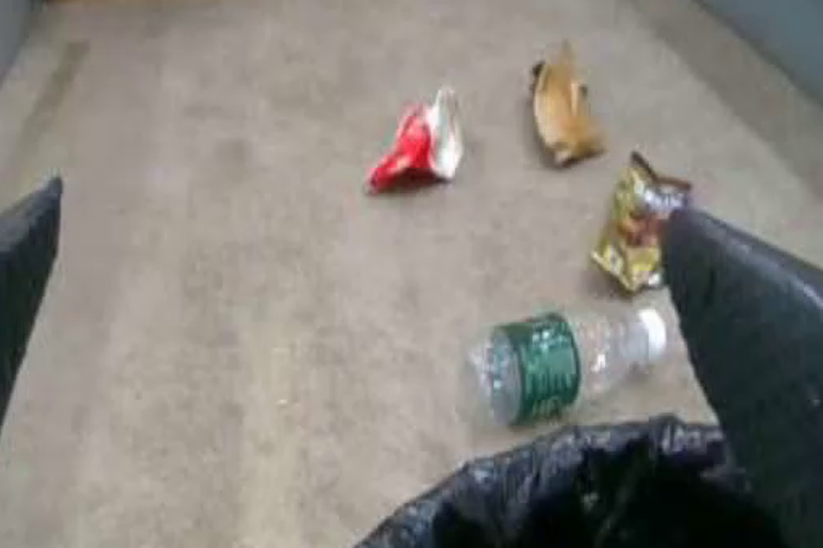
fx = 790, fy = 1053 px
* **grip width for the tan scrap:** 7.7cm
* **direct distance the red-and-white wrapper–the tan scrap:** 21.7cm
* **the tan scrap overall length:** 14.5cm
